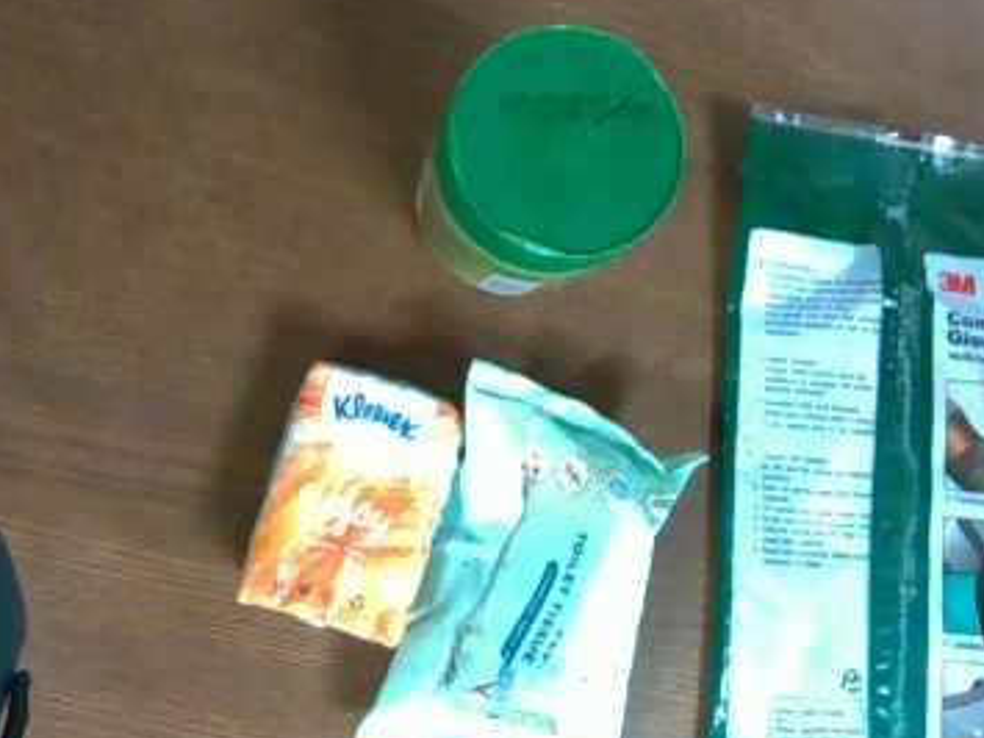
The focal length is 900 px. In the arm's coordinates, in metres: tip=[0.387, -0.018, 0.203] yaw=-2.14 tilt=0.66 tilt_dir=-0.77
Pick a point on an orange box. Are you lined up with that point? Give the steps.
Orange box: at (370, 453)
Spot straight below the gripper: (381, 484)
Offset right in the picture ≈ -0.004 m
Offset up in the picture ≈ 0.010 m
Picture right, in the arm's axes = (cos(yaw), sin(yaw)) = (cos(-2.14), sin(-2.14)) = (-0.539, -0.842)
Picture up, in the arm's axes = (-sin(yaw), cos(yaw)) = (0.842, -0.539)
Move = offset right · picture right + offset up · picture up = -0.004 · (-0.539, -0.842) + 0.010 · (0.842, -0.539) = (0.011, -0.002) m
New position = tip + move = (0.387, -0.018) + (0.011, -0.002) = (0.398, -0.020) m
Distance to move = √(0.011² + (-0.002)²) = 0.011 m
Lined up (within 0.02 m)? 0.011 < 0.02, so yes
